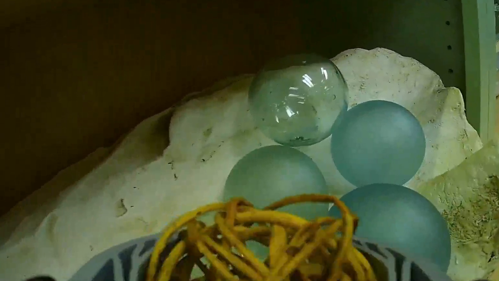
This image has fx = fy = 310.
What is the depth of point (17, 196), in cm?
30.6
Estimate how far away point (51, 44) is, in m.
0.31
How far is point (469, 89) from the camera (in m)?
0.38
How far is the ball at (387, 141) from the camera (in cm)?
30.3
